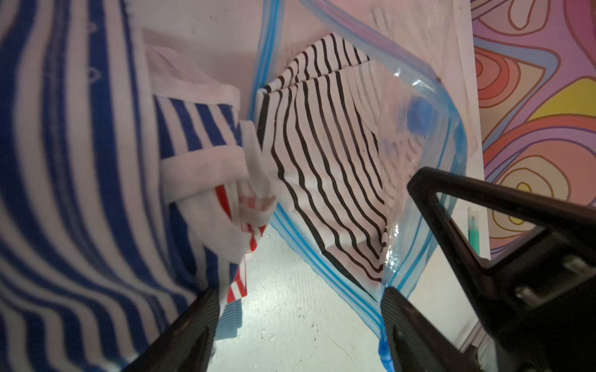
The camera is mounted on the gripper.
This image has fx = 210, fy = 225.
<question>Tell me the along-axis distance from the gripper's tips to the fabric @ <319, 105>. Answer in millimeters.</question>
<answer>Along the tool axis, the fabric @ <319, 105> sits beyond the tool tip by 147 millimeters.</answer>
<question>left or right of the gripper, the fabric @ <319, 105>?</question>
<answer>Horizontally, the fabric @ <319, 105> is offset from the gripper to the right.</answer>
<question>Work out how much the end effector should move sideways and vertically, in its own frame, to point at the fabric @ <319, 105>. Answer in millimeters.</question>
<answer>In gripper coordinates, pointing the fingers straight at the fabric @ <319, 105> calls for a shift of 20 millimeters right and 60 millimeters up.</answer>
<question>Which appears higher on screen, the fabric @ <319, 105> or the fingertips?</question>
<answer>The fabric @ <319, 105> is higher in the image.</answer>
